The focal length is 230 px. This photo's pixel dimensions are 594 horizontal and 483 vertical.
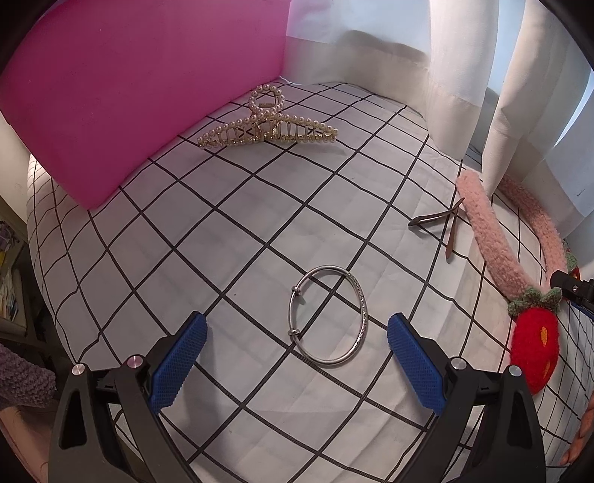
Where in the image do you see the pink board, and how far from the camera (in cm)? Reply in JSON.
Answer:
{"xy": [140, 81], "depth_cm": 11.2}

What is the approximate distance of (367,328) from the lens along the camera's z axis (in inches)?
4.48

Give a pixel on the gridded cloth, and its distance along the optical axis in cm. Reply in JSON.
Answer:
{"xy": [237, 239], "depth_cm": 13.8}

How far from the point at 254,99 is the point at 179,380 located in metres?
0.204

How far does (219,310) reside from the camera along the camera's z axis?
0.116 metres

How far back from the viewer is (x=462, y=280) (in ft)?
0.423

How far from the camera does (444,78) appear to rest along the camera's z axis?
5.81 inches

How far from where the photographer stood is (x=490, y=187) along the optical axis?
6.56 inches

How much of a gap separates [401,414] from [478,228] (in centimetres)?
14.4

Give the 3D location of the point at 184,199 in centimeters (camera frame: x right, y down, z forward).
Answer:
(-8.2, -3.1, 15.2)

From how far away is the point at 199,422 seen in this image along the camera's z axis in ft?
0.272

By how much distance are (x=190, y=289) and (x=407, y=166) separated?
0.194 m

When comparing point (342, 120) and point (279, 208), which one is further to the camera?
point (342, 120)

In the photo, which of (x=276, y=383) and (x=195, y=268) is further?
(x=195, y=268)

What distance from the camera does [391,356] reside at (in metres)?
0.106

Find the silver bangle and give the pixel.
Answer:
[328,316]

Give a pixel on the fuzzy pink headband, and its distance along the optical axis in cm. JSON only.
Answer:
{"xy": [493, 243], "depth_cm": 12.5}

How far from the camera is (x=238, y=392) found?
0.094m

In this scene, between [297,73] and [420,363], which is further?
[297,73]

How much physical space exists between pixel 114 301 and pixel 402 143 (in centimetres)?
27.5

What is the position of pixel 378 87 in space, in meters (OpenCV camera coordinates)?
(0.113, -0.218, 0.257)
